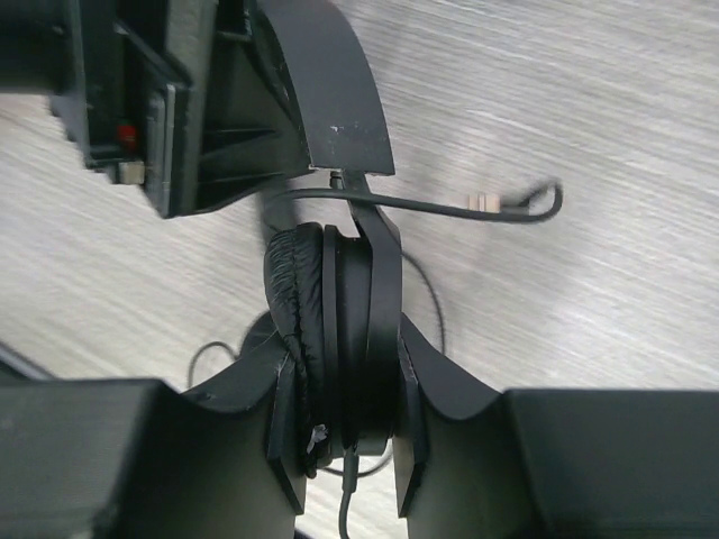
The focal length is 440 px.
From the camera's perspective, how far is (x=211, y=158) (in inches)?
6.23

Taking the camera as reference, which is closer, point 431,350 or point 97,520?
point 97,520

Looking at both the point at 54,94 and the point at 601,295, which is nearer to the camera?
the point at 54,94

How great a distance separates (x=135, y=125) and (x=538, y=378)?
8.99 inches

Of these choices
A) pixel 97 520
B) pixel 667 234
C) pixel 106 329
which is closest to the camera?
pixel 97 520

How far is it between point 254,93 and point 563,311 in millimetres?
191

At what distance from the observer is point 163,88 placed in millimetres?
128

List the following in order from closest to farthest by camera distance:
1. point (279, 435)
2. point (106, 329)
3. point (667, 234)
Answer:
point (279, 435), point (667, 234), point (106, 329)

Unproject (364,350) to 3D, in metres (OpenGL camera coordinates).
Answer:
(0.001, -0.020, -0.107)

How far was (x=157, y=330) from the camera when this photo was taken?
30.3 centimetres

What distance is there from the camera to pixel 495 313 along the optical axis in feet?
0.814

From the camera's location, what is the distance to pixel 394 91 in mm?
258

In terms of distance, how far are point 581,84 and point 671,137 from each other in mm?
53

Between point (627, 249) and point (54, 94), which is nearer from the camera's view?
point (54, 94)

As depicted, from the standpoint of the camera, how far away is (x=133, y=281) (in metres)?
0.307

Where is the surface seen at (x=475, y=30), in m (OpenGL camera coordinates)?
(0.065, 0.134, -0.246)

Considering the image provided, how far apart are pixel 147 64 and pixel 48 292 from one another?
0.268 m

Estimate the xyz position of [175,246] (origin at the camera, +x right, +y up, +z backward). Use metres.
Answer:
(-0.126, 0.015, -0.297)

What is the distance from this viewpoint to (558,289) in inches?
9.44

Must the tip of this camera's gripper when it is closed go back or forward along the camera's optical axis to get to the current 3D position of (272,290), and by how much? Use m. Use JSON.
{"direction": "back", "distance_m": 0.034}

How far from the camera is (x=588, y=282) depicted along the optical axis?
0.236 metres

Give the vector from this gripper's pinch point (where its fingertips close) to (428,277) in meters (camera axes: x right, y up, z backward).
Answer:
(0.042, 0.013, -0.108)

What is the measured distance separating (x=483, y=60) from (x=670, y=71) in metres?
0.094

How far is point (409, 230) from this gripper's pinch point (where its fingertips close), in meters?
0.121

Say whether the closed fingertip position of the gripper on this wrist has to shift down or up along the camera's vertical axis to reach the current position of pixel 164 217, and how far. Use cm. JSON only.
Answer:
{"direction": "up", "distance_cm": 3.6}

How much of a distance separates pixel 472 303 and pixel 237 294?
149 mm

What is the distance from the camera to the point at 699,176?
0.728ft
